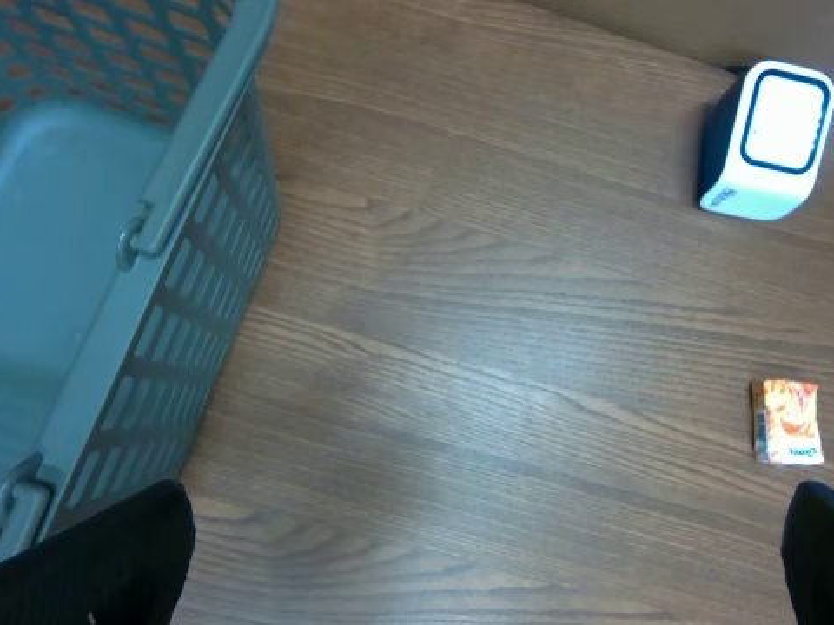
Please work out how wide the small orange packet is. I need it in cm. 5.4 cm.
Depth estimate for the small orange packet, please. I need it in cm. 51.0 cm.
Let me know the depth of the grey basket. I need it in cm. 47.3 cm.
